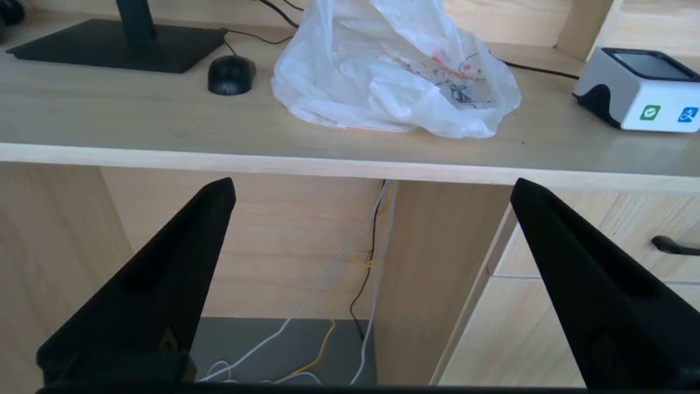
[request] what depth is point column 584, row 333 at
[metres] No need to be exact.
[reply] 0.09 m
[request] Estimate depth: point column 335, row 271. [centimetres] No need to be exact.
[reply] 107 cm
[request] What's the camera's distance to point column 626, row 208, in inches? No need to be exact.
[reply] 14 in
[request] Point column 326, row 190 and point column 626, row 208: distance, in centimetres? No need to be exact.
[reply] 64 cm
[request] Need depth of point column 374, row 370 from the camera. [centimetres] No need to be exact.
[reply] 110 cm
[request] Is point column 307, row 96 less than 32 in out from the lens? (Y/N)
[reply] Y
